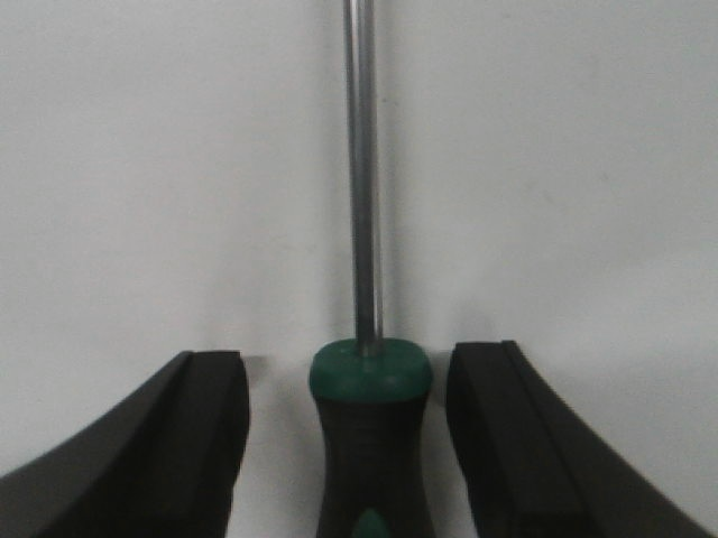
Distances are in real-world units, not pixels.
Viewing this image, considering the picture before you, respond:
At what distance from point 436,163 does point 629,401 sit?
71mm

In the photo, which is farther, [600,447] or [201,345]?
[201,345]

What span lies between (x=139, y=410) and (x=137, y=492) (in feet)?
0.050

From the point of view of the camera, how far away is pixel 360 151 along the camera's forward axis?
11.8 centimetres

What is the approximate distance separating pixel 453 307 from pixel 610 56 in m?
0.064

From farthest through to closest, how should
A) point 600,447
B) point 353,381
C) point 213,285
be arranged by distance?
point 213,285
point 353,381
point 600,447

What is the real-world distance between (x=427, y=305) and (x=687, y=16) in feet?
0.272

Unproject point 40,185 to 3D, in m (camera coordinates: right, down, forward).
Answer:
(-0.073, -0.014, 0.133)

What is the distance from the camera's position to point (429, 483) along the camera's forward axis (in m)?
0.132

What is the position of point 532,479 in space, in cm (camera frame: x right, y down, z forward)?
(2.5, 3.1, 7.4)

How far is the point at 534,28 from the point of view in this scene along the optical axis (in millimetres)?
119

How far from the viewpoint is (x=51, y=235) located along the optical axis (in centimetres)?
13.5

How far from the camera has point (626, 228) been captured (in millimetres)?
124

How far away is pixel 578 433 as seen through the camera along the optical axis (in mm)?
83

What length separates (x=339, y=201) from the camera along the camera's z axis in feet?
0.418

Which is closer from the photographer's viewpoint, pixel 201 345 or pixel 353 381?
pixel 353 381

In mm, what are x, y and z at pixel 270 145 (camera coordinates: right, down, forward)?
(-17, -23, 126)

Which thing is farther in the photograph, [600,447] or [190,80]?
[190,80]

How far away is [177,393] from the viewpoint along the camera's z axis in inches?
3.96

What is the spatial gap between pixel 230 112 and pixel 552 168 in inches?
2.88

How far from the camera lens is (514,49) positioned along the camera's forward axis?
12.0 centimetres

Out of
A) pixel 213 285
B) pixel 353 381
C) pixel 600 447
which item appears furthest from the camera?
pixel 213 285

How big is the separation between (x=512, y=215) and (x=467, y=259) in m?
0.014
